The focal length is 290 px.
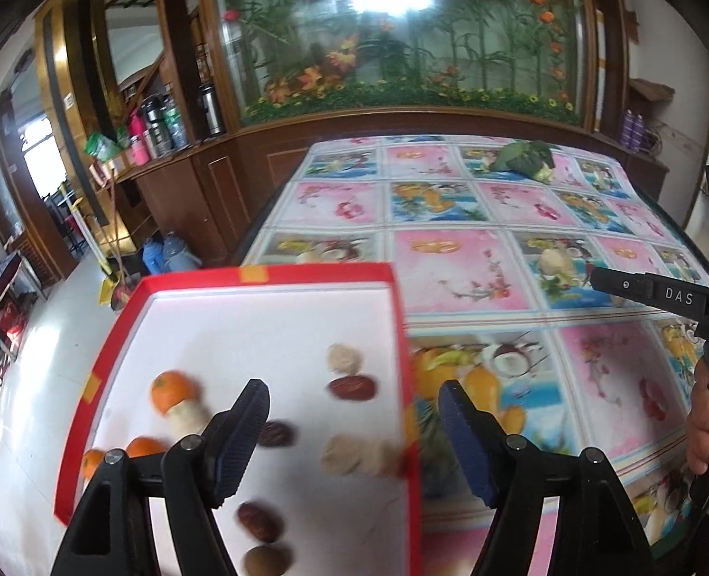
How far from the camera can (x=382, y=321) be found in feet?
0.762

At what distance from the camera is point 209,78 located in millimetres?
1070

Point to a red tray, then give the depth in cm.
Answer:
(310,273), 25.3 cm

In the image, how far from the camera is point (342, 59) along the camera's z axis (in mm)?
980

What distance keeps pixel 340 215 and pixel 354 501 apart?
322 mm

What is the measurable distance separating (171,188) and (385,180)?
1.302m

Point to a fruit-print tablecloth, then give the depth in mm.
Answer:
[452, 269], 279 mm

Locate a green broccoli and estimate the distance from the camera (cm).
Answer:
(523, 158), 42.4 cm

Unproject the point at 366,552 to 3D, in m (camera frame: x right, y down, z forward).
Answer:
(0.007, 0.144, 0.111)

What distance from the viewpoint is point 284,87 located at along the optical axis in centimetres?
109.8

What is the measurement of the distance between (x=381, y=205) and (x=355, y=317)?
8.08 inches

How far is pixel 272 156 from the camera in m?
1.273

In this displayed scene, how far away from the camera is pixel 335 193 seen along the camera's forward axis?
423 mm

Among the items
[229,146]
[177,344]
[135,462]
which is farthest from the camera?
[229,146]

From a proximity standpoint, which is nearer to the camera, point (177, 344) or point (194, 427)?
point (194, 427)

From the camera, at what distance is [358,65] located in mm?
1032

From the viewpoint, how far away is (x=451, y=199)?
15.18 inches

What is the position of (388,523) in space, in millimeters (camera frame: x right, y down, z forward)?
(19, 131, 123)

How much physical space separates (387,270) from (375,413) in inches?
4.68
